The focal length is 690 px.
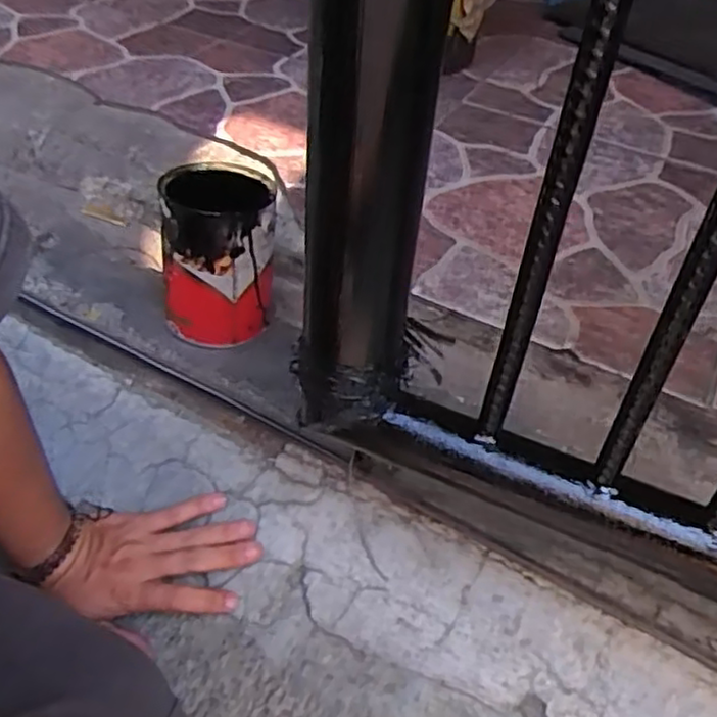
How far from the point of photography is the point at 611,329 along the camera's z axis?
2.092 ft

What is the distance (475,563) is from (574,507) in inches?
5.55

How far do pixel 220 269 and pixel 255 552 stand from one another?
0.236 metres

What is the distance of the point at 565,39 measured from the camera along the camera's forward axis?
1.149m

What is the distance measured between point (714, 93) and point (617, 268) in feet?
1.600

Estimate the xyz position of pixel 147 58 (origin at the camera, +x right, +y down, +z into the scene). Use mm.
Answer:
(-314, -447, 1035)

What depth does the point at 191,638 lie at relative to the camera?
0.515 m

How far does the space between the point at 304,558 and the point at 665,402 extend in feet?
1.095

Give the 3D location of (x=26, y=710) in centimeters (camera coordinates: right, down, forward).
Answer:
(-18.0, 19.1, 37.7)

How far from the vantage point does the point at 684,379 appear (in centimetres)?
60.2

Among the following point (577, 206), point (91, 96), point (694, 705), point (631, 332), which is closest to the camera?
point (694, 705)

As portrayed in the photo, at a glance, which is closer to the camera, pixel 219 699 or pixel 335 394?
pixel 335 394

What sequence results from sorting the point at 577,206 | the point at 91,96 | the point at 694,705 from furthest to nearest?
the point at 91,96 → the point at 577,206 → the point at 694,705

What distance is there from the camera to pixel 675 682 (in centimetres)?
44.7

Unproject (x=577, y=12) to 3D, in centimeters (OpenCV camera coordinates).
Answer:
(38.3, -60.5, 121.5)

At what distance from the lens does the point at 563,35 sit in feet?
3.789

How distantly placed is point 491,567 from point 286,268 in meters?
0.376

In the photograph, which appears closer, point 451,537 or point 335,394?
point 335,394

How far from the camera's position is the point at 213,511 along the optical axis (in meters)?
0.547

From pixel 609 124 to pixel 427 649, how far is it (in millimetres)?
733

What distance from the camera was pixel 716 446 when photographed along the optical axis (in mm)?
589

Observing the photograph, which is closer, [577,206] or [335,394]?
[335,394]

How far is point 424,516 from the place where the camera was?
52.1 centimetres
